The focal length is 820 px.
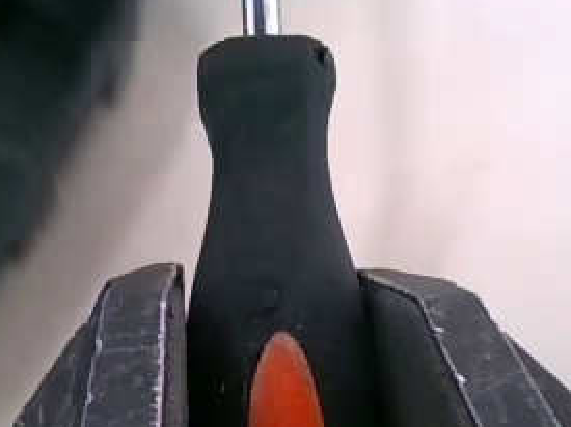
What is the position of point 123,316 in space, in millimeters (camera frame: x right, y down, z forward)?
(-15, 10, 77)

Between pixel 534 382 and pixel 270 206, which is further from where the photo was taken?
pixel 270 206

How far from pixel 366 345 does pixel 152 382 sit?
29 mm

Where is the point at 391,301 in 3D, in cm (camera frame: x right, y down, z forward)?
(1.1, 0.9, 8.6)

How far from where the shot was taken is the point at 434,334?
0.075 metres

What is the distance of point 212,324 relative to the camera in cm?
8.4

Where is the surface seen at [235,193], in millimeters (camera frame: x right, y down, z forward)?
(-5, -2, 91)

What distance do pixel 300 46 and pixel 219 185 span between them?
0.069 ft

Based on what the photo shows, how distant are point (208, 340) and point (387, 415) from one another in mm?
19

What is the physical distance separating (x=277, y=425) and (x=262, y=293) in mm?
14

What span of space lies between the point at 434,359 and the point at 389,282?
0.019 meters

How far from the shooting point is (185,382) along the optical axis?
8.0 cm

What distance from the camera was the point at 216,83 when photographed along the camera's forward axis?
0.099m

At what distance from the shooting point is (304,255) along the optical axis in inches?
3.43

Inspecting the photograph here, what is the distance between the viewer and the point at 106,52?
17.7 cm

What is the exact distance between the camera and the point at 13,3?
19.0 cm

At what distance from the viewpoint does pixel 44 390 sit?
6.6cm

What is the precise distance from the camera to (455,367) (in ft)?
0.228

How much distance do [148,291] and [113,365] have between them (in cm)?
1.6
